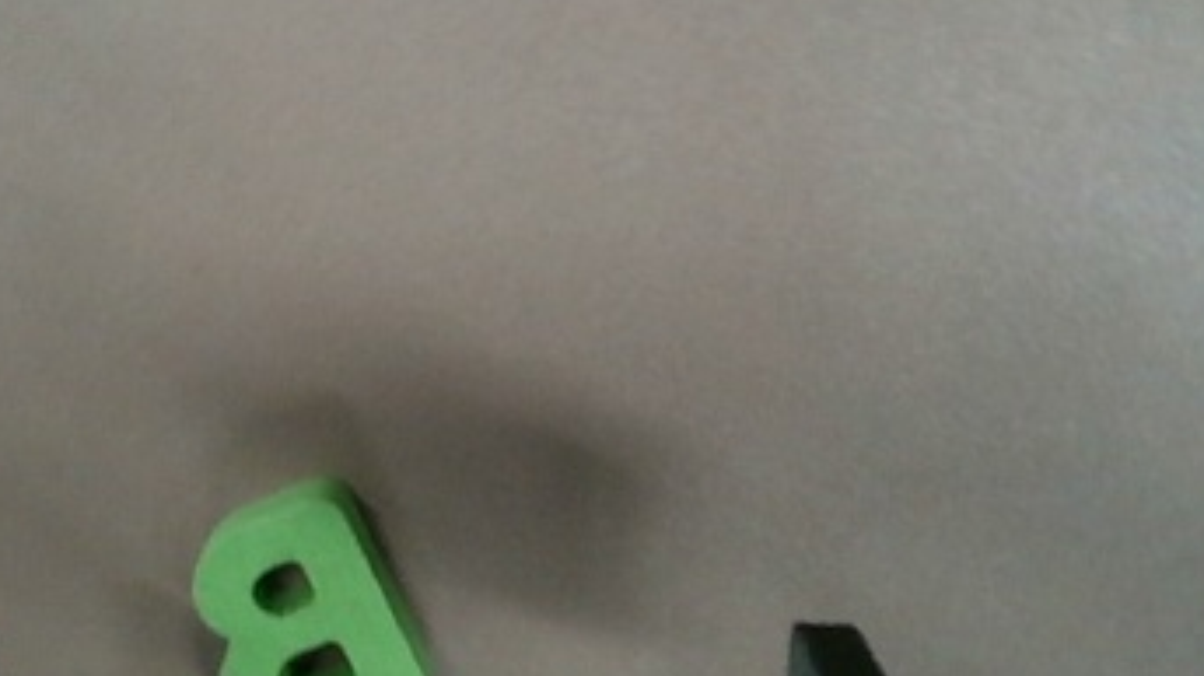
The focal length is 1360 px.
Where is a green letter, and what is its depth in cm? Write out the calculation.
Location: (299, 593)
Edges: (229, 651), (395, 584)
Size in pixels = sqrt((395 - 229)^2 + (651 - 584)^2) = 179 px
Real size ≈ 2.3 cm
Distance from the camera = focal length * real size / size in pixels = 1360 * 2.3 / 179 = 17.5 cm
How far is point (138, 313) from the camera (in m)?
0.17
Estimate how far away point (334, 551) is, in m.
0.17
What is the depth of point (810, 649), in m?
0.14
